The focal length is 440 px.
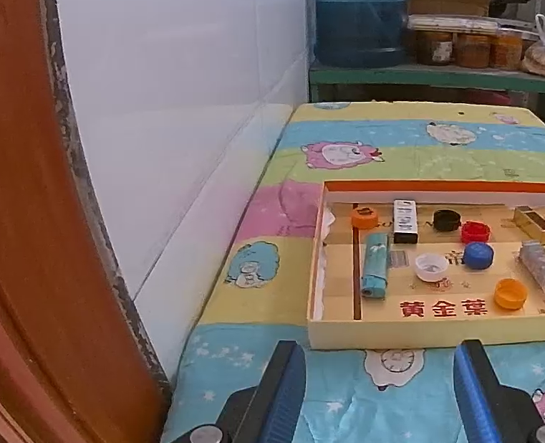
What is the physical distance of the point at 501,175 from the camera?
54.9 centimetres

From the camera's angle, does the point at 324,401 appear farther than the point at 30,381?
Yes

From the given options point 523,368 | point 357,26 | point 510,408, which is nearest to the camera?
point 510,408

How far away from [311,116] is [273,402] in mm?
770

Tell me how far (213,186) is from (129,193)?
0.538ft

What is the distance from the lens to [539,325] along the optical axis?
292 millimetres

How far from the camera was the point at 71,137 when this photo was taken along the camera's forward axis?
228 mm

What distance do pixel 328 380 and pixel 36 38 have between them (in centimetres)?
29.1

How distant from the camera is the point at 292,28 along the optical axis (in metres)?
0.857

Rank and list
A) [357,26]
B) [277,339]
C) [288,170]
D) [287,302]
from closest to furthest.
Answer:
[277,339] → [287,302] → [288,170] → [357,26]

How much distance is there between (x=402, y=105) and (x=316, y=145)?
0.875 ft

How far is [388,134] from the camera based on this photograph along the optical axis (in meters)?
0.704

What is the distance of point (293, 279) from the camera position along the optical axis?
414 millimetres

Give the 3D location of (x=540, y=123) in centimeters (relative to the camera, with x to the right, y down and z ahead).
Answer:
(51.4, -20.1, 73.1)

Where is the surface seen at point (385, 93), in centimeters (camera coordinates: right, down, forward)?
(37.2, -44.1, 142.6)

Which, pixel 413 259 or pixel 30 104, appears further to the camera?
pixel 413 259

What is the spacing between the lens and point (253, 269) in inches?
17.07

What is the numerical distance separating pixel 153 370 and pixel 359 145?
48.5 cm

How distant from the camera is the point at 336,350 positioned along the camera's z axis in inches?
12.98

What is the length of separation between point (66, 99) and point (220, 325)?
22.7 centimetres

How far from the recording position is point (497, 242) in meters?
0.417

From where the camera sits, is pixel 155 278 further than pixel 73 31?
Yes

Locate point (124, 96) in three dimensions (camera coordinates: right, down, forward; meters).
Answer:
(-0.102, -0.082, 0.277)
